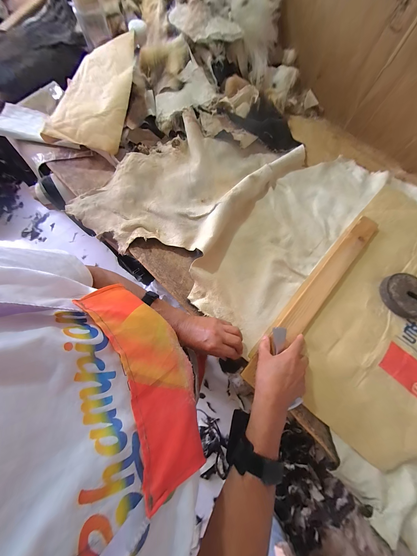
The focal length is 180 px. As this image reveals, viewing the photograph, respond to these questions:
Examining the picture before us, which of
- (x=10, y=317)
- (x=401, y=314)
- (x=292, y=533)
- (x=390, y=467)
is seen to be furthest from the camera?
(x=292, y=533)

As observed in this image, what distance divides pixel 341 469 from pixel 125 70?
988mm

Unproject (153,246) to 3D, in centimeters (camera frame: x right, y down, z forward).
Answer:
(-13.1, -7.6, 43.0)

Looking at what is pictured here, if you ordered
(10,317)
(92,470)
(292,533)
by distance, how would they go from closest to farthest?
(92,470)
(10,317)
(292,533)

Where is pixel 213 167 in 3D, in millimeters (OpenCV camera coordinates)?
(13, -299, 482)

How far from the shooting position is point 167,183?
0.473 metres

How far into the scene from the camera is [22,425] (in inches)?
4.72

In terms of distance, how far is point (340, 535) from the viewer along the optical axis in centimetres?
85.1

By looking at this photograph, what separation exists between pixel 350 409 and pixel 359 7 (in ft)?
2.817

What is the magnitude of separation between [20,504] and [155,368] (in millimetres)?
114

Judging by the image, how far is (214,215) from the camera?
1.332 ft

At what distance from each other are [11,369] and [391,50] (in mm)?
859

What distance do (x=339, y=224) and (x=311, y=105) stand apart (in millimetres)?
416

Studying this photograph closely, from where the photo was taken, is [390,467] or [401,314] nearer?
[390,467]

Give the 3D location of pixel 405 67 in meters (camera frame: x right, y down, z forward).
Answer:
(0.457, -0.488, 0.412)

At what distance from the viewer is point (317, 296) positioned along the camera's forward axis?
1.270 feet

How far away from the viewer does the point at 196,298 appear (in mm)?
392

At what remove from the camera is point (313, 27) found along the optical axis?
0.465 meters

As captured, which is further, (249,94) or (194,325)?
(249,94)

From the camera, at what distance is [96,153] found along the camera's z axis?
495mm

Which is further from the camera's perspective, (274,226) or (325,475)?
(325,475)

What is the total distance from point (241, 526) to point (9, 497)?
245mm

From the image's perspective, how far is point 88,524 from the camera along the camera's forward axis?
0.116 metres
